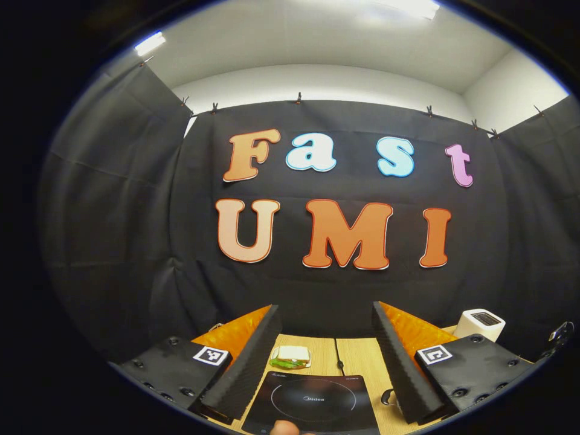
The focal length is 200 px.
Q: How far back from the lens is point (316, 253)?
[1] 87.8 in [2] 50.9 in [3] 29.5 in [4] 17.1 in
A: [3] 29.5 in
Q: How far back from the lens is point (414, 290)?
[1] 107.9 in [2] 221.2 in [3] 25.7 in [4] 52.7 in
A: [3] 25.7 in
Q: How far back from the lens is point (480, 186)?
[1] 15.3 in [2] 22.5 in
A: [2] 22.5 in
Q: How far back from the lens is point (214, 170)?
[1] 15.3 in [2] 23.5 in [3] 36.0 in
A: [3] 36.0 in
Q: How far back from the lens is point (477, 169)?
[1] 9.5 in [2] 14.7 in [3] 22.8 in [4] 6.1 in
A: [3] 22.8 in
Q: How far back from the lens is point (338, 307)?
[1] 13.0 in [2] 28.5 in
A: [2] 28.5 in
